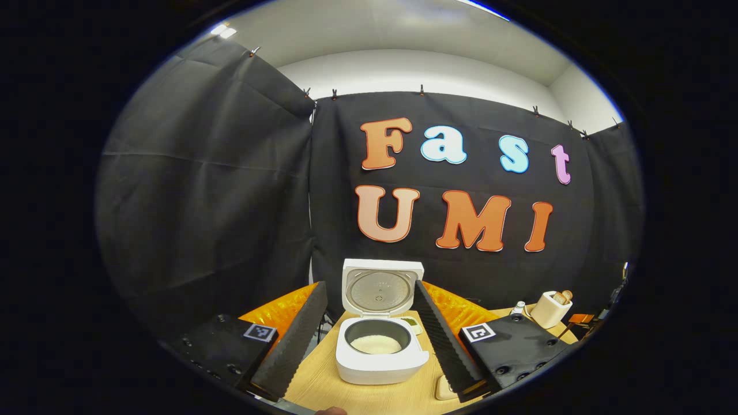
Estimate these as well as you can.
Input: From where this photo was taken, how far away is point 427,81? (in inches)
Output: ~33.8 in
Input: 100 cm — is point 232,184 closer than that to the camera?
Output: yes
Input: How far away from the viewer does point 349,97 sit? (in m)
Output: ~0.982 m
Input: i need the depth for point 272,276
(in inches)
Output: ~28.6 in
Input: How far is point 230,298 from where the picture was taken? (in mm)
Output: ~469 mm
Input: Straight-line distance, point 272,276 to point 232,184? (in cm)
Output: ~50.2 cm
